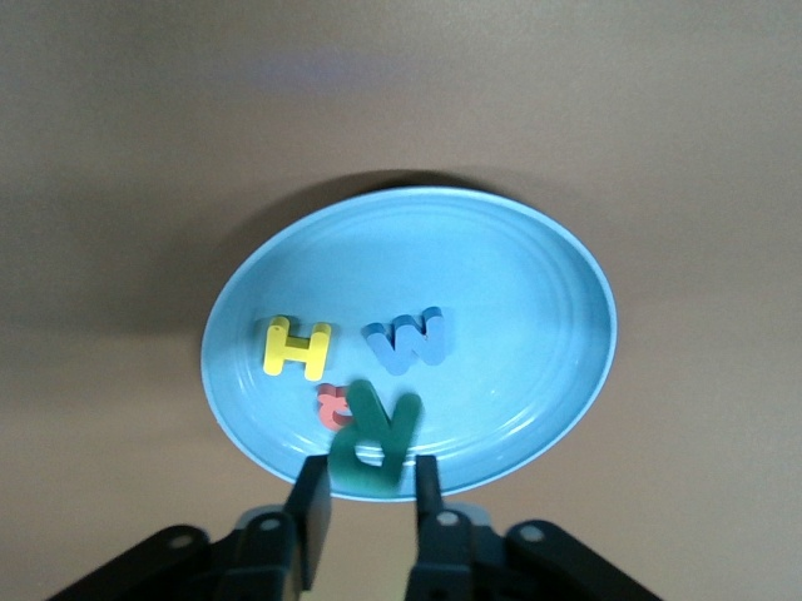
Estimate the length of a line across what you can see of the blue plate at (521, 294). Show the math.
True span: about 19.0 cm
Opposite edges: (202, 372), (614, 313)
Span in pixels = sqrt((614 - 202)^2 + (372 - 313)^2) = 416 px
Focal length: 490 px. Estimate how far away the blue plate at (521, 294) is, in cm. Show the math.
Depth = focal length * true span / span in pixels = 490 * 19.0 / 416 = 22.4 cm
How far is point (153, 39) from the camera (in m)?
0.16
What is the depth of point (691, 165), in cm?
21.2
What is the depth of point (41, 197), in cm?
18.8
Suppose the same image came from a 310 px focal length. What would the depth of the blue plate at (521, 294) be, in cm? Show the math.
Depth = focal length * true span / span in pixels = 310 * 19.0 / 416 = 14.2 cm
